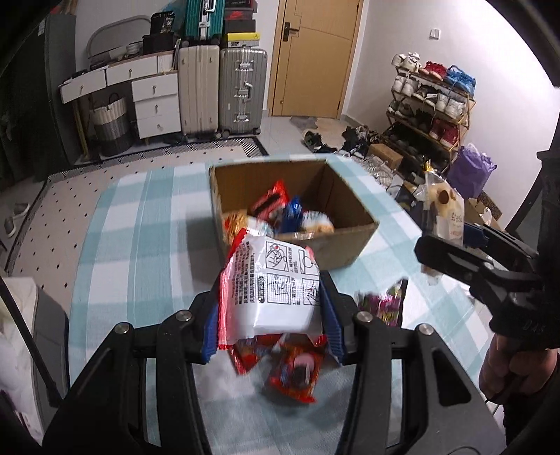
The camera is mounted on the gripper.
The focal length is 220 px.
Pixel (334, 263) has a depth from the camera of 0.31 meters.
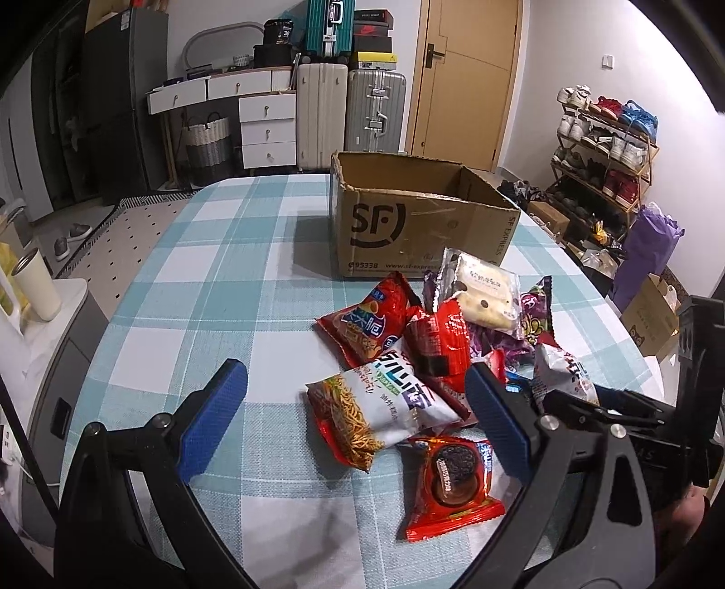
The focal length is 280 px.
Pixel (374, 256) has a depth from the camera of 0.30 meters.
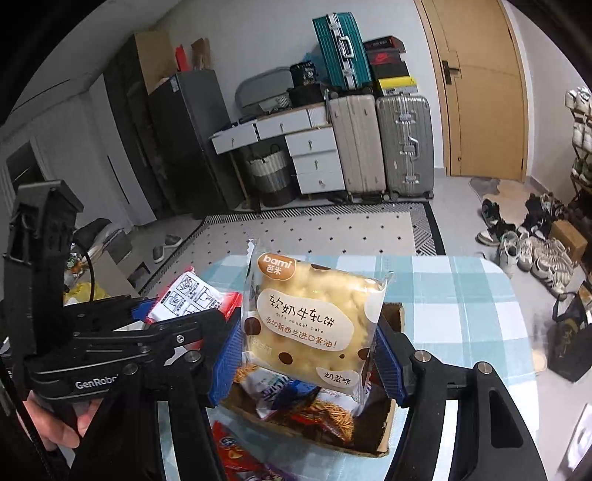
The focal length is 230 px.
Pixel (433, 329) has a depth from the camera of 0.30 meters.
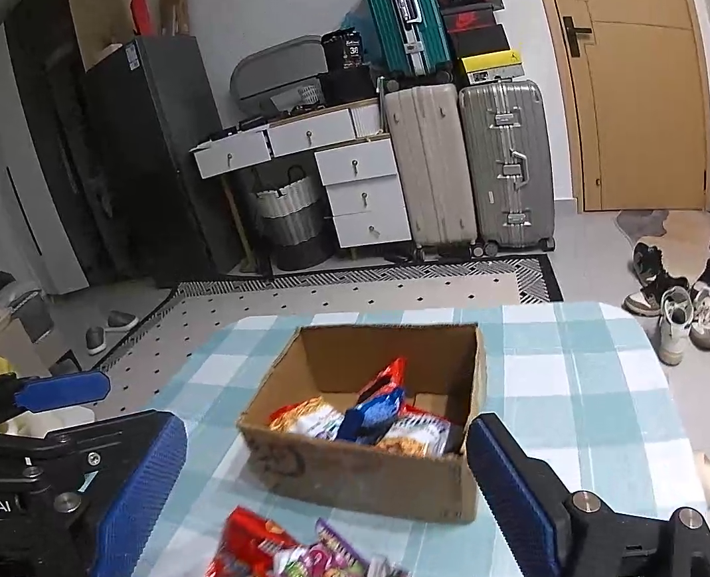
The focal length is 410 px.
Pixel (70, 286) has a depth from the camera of 2.79 meters.
